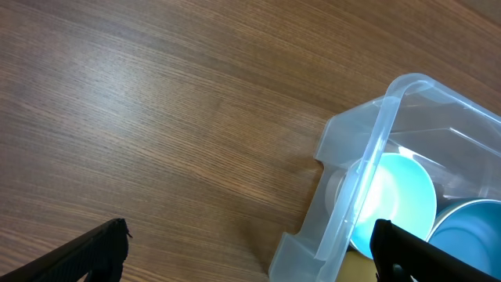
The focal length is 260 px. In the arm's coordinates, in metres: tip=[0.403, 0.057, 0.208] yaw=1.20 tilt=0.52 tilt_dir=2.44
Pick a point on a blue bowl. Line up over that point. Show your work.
Blue bowl: at (465, 235)
Spot straight below the gripper: (217, 174)
Error right in the picture ≈ 0.338 m
Error up in the picture ≈ -0.083 m
Picture right, in the arm's axes = (cos(yaw), sin(yaw)) = (cos(1.20), sin(1.20)) = (0.362, 0.932)
Picture up, in the arm's axes = (-sin(yaw), cos(yaw)) = (-0.932, 0.362)
Move = error right × picture right + error up × picture up = 0.338 × (0.362, 0.932) + (-0.083) × (-0.932, 0.362) = (0.200, 0.285) m
Goal = tip + move = (0.403, 0.057) + (0.200, 0.285) = (0.603, 0.342) m
Distance to move = √(0.200² + 0.285²) = 0.348 m
Lined up before the move (within 0.02 m)? 0.348 ≥ 0.02, so no
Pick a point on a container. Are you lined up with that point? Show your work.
Container: at (421, 122)
Spot straight below the gripper: (217, 174)
Error right in the picture ≈ 0.215 m
Error up in the picture ≈ 0.062 m
Picture right, in the arm's axes = (cos(yaw), sin(yaw)) = (cos(1.20), sin(1.20)) = (0.362, 0.932)
Picture up, in the arm's axes = (-sin(yaw), cos(yaw)) = (-0.932, 0.362)
Move = error right × picture right + error up × picture up = 0.215 × (0.362, 0.932) + 0.062 × (-0.932, 0.362) = (0.020, 0.223) m
Goal = tip + move = (0.403, 0.057) + (0.020, 0.223) = (0.423, 0.280) m
Distance to move = √(0.020² + 0.223²) = 0.224 m
Lined up (within 0.02 m)? 0.224 ≥ 0.02, so no
